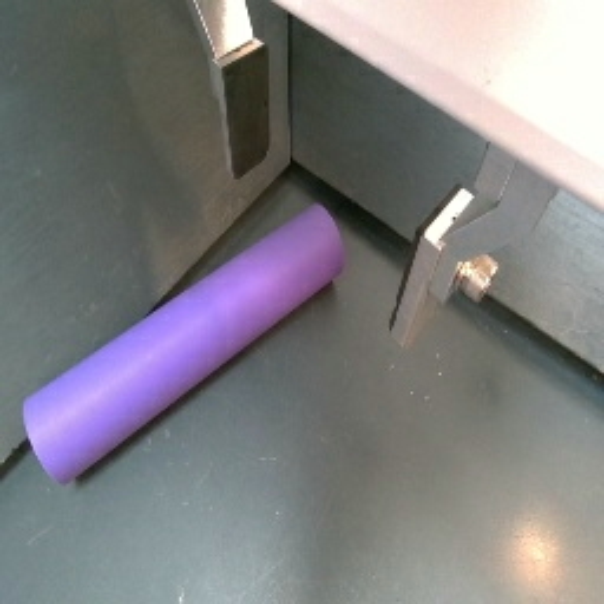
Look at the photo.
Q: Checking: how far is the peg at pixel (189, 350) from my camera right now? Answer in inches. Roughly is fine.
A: roughly 6 inches
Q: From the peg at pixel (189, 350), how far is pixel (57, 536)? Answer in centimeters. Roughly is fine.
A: roughly 8 centimeters
